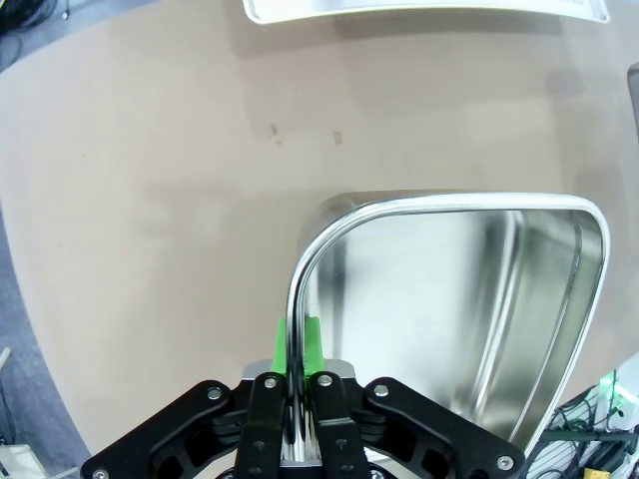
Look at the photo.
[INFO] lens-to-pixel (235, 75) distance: 12.0 inches
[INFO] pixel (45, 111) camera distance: 11.3 inches
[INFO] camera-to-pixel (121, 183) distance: 12.2 inches
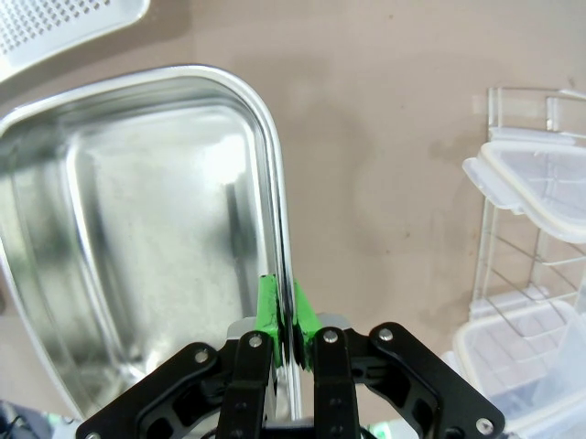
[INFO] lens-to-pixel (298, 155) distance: 11.4 inches
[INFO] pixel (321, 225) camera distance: 12.1 inches
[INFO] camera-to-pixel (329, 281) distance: 12.8 inches
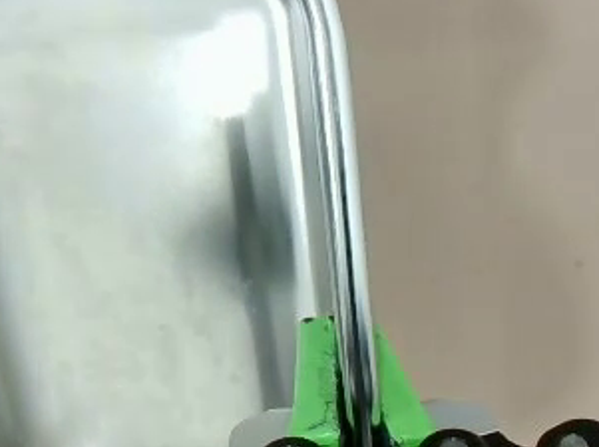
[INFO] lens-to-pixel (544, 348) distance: 12.5 inches
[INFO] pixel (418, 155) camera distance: 11.7 inches
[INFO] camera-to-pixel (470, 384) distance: 12.9 inches
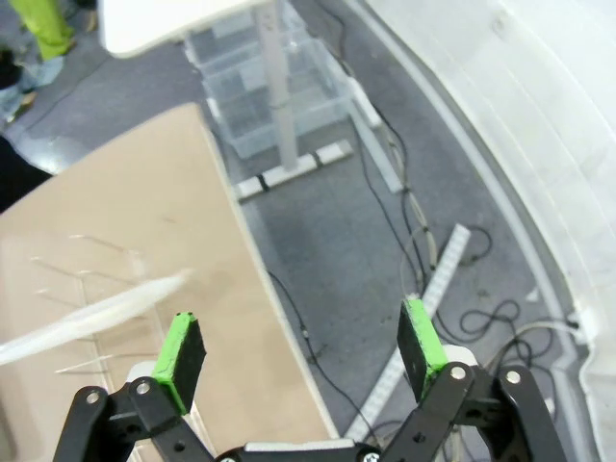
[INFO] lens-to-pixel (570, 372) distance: 49.7 inches
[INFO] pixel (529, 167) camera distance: 52.1 inches
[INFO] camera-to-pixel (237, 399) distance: 12.5 inches
